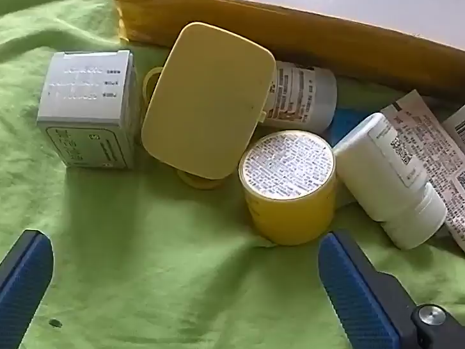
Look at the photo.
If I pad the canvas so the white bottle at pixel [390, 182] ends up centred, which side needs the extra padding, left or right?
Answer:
right
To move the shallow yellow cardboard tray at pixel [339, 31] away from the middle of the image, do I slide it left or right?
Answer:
right
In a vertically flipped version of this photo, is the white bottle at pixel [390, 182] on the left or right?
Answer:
right
